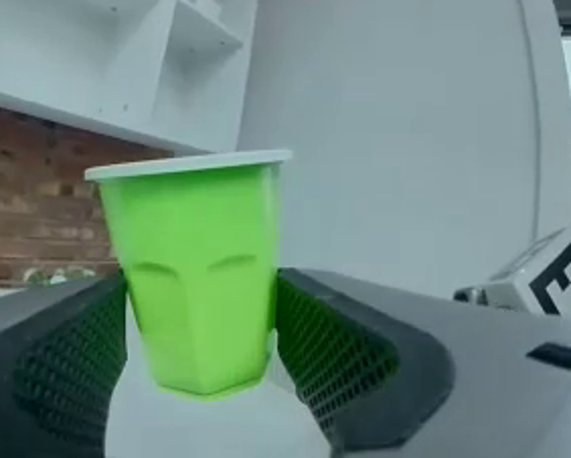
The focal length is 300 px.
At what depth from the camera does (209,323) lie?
113mm

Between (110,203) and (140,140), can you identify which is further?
(140,140)

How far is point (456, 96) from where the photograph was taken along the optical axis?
2.661 ft

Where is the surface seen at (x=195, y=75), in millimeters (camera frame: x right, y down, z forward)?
(-267, -463, 826)

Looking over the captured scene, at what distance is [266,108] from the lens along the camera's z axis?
43.42 inches

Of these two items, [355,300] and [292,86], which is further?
[292,86]

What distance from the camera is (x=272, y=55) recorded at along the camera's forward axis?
1.08 m

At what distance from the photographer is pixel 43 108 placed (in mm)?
393

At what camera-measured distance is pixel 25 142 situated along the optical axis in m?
0.56

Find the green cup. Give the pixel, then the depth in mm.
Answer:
[195, 266], 104 mm

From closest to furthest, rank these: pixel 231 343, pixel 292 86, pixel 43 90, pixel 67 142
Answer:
pixel 231 343 → pixel 43 90 → pixel 67 142 → pixel 292 86

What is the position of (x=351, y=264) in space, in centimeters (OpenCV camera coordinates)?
(20.1, 11.1, 99.2)

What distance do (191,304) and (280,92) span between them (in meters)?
1.10

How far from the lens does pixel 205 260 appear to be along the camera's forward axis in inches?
4.11

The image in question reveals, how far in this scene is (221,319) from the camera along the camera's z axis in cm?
11.4

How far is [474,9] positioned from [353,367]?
110.0 cm

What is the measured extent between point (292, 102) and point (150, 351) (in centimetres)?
106.2

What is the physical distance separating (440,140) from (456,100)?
0.13 meters
